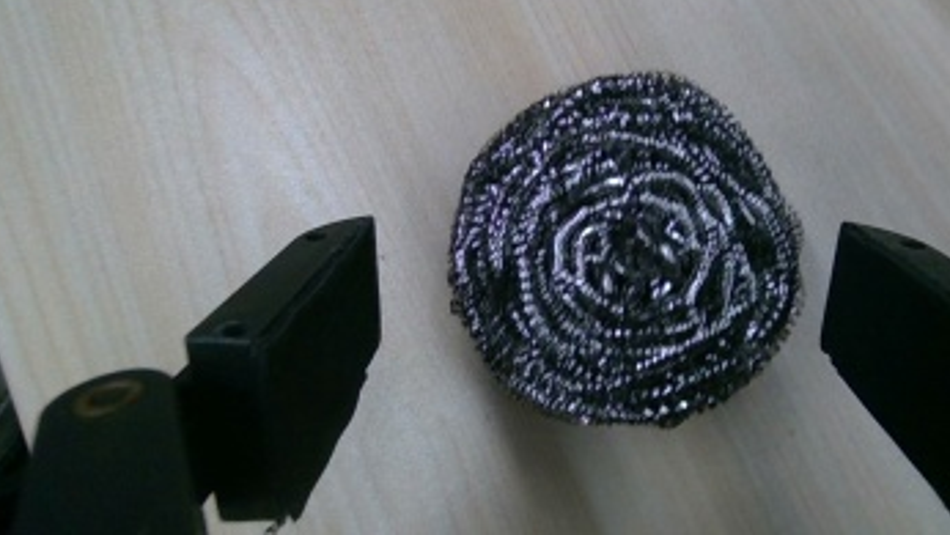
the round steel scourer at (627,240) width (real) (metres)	0.054
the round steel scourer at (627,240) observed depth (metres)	0.091
